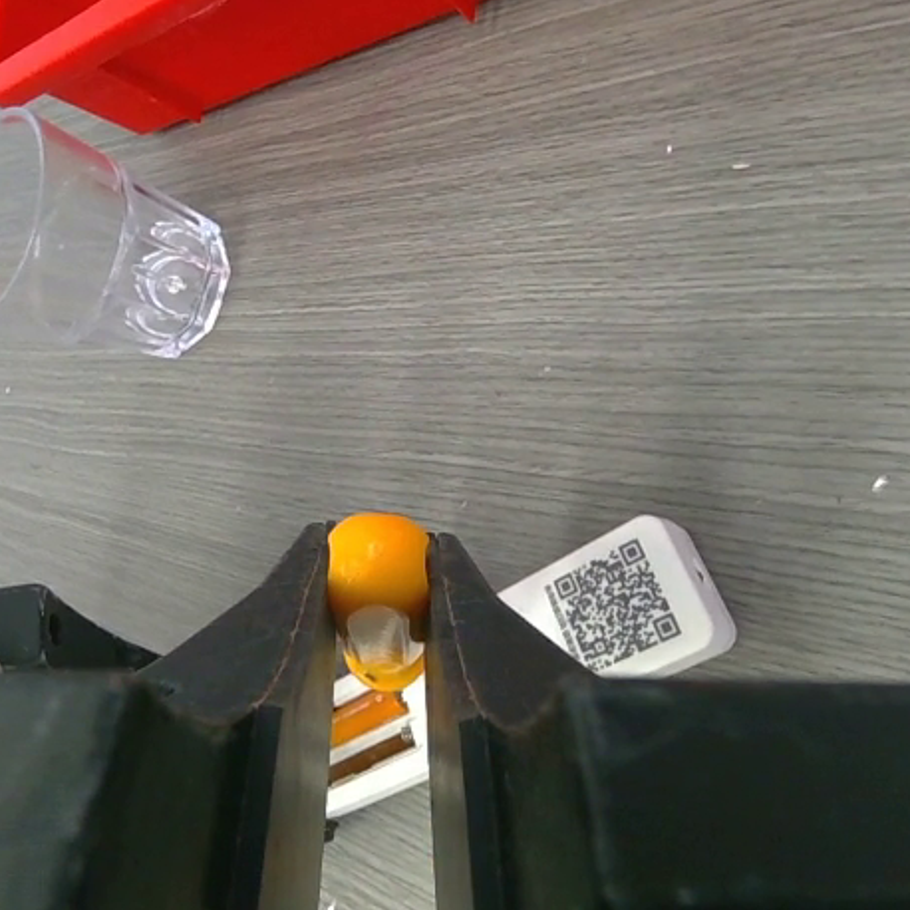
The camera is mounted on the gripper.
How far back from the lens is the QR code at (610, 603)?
Close to 19.1 cm.
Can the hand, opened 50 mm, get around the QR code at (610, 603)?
Yes.
